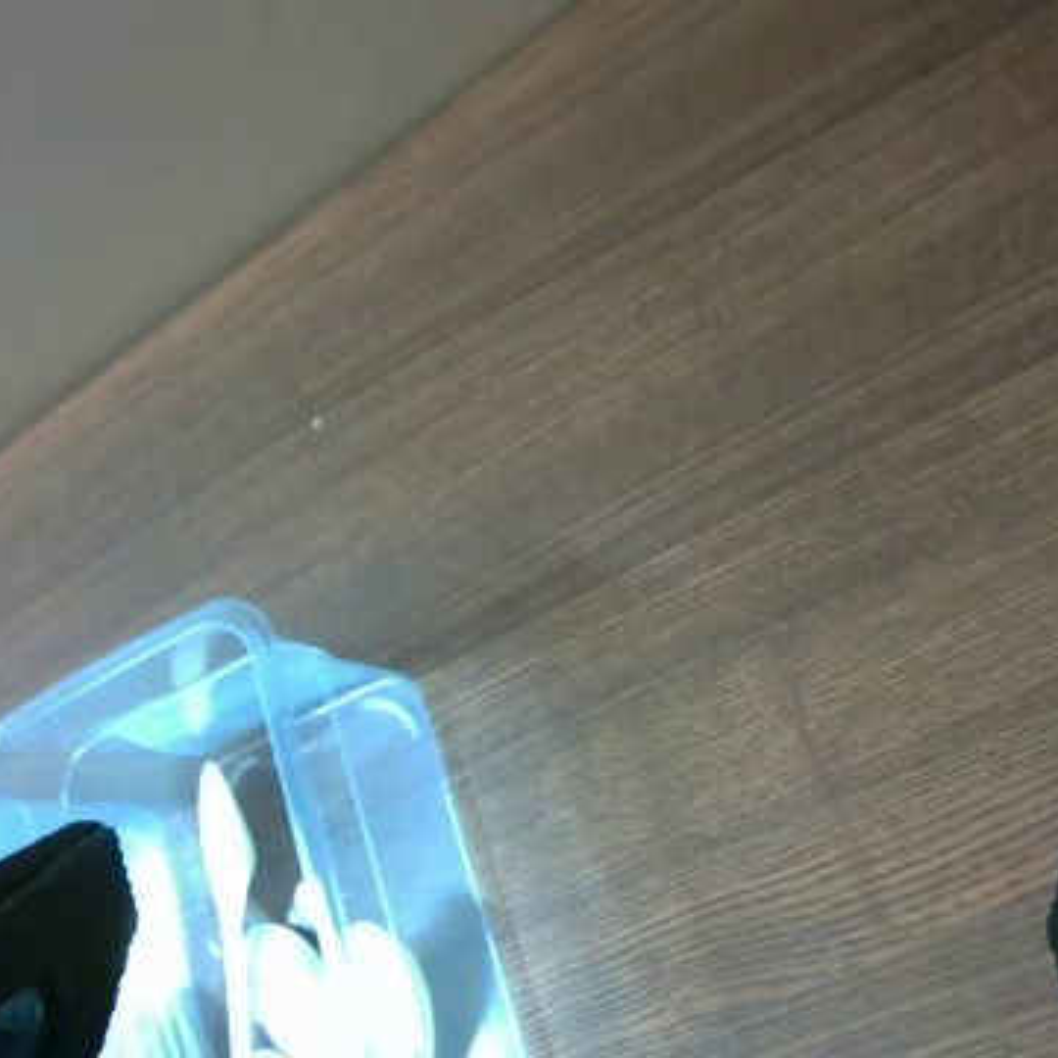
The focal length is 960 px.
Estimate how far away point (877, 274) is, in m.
0.334
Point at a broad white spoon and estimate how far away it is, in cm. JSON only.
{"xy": [218, 812], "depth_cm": 38.3}
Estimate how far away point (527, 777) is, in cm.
34.2
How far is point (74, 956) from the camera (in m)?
0.085
